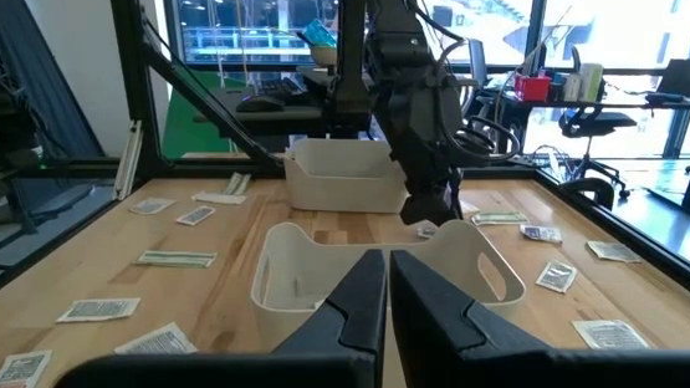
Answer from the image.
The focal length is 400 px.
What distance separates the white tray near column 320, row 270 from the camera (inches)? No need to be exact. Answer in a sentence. From the lens, the white tray near column 320, row 270 is about 15 inches away.
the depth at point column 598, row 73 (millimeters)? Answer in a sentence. Point column 598, row 73 sits 2366 millimeters from the camera.
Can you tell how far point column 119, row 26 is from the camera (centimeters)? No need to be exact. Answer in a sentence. The camera is separated from point column 119, row 26 by 68 centimeters.
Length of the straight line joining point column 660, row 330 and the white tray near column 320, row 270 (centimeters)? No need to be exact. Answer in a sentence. From point column 660, row 330 to the white tray near column 320, row 270 it is 32 centimeters.
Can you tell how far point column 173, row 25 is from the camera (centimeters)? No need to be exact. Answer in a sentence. Relative to the camera, point column 173, row 25 sits at a depth of 352 centimeters.
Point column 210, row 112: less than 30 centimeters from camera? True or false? false
